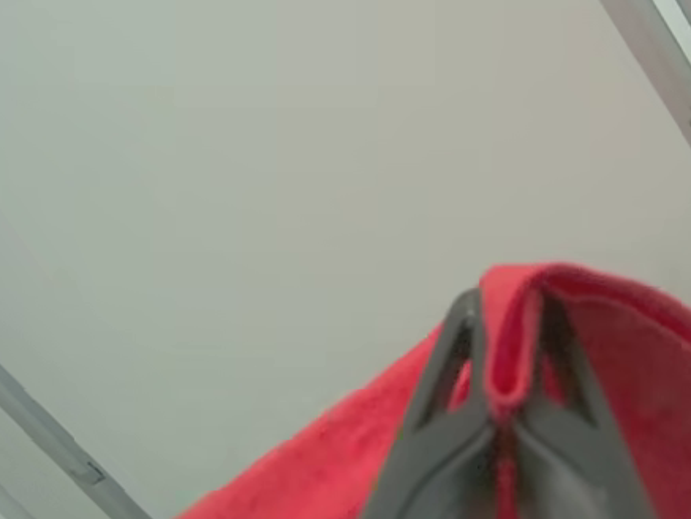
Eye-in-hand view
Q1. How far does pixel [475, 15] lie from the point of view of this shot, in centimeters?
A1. 69.9 centimetres

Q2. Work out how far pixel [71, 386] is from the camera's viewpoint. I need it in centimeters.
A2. 116.2 centimetres

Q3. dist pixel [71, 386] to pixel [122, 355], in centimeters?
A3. 12.2 centimetres

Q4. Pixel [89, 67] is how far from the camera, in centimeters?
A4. 90.5 centimetres

